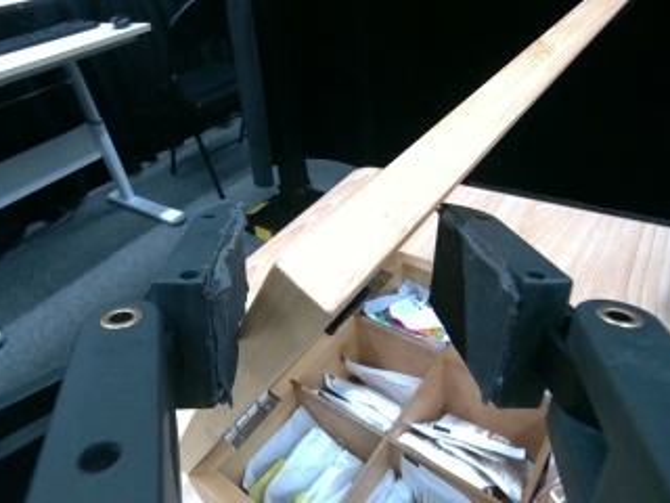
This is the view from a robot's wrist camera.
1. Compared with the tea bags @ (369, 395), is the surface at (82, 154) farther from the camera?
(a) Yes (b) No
a
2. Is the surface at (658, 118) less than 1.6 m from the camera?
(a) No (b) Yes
b
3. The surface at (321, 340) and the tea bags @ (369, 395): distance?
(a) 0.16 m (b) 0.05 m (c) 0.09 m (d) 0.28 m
b
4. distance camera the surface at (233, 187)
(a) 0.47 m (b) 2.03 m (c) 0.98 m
b
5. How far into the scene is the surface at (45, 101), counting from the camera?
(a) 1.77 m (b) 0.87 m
a
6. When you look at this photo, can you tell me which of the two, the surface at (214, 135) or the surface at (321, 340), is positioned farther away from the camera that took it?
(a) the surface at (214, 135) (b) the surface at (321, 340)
a
